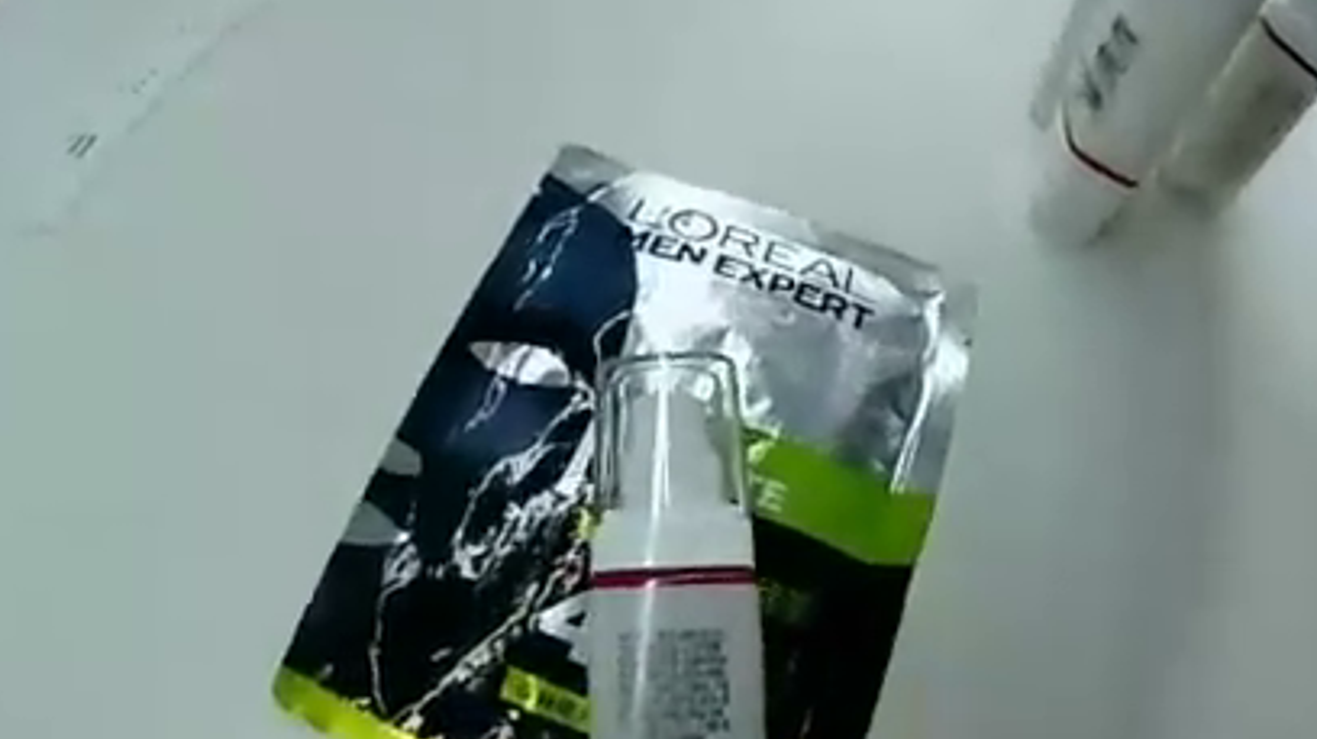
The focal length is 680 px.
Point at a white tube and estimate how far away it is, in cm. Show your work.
Pixel: (676, 676)
Edge pixels: (592, 697), (763, 697)
Size in the image = 763 - 592 = 171 px
True size ≈ 2.7 cm
Distance = focal length * true size / size in the image = 680 * 2.7 / 171 = 10.7 cm
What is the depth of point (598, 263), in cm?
16.4
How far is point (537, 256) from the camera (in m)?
0.17
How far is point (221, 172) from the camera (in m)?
0.19
